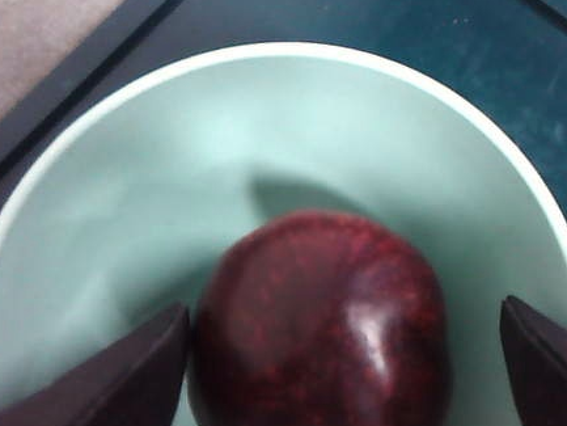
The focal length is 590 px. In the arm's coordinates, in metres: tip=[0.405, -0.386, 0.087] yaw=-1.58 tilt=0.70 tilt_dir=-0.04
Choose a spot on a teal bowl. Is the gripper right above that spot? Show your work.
Teal bowl: at (312, 119)
Spot straight below the gripper: (352, 316)
Error right in the image ~ -0.009 m
Error up in the image ~ 0.050 m
Image right, in the arm's axes = (cos(yaw), sin(yaw)) = (cos(-1.58), sin(-1.58)) = (-0.009, -1.000)
Image up, in the arm's axes = (-sin(yaw), cos(yaw)) = (1.000, -0.009)
Move = error right * image right + error up * image up = -0.009 * (-0.009, -1.000) + 0.050 * (1.000, -0.009) = (0.050, 0.009) m
Target = tip + move = (0.405, -0.386) + (0.050, 0.009) = (0.455, -0.377) m
Distance to move = sqrt(0.050**2 + 0.009**2) = 0.051 m
Lined up (within 0.02 m)? 0.051 >= 0.02, so no
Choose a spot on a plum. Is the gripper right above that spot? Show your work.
Plum: at (317, 351)
Spot straight below the gripper: (352, 316)
Error right in the image ~ -0.007 m
Error up in the image ~ -0.008 m
Image right, in the arm's axes = (cos(yaw), sin(yaw)) = (cos(-1.58), sin(-1.58)) = (-0.009, -1.000)
Image up, in the arm's axes = (-sin(yaw), cos(yaw)) = (1.000, -0.009)
Move = error right * image right + error up * image up = -0.007 * (-0.009, -1.000) + (-0.008) * (1.000, -0.009) = (-0.008, 0.007) m
Target = tip + move = (0.405, -0.386) + (-0.008, 0.007) = (0.397, -0.379) m
Distance to move = sqrt((-0.008)**2 + 0.007**2) = 0.011 m
Lined up (within 0.02 m)? 0.011 < 0.02, so yes
